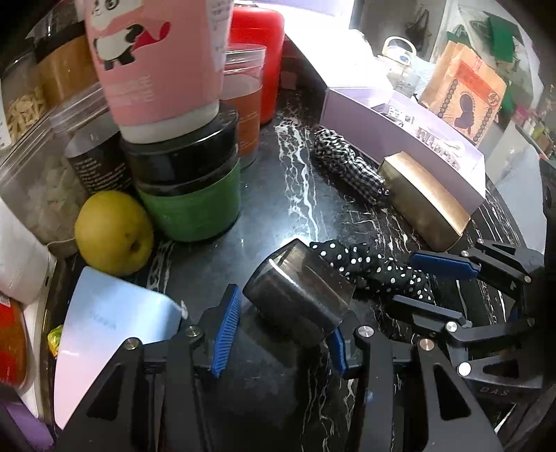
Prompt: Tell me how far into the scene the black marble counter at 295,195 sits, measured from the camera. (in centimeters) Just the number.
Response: 18.1

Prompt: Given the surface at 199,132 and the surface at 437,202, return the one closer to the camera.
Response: surface at 199,132

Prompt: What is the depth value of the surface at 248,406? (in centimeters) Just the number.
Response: 9.1

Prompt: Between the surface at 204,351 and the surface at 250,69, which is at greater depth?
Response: surface at 250,69

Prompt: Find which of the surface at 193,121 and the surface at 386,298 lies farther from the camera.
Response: surface at 386,298

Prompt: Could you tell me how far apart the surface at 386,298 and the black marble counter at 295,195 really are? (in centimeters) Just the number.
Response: 11.2

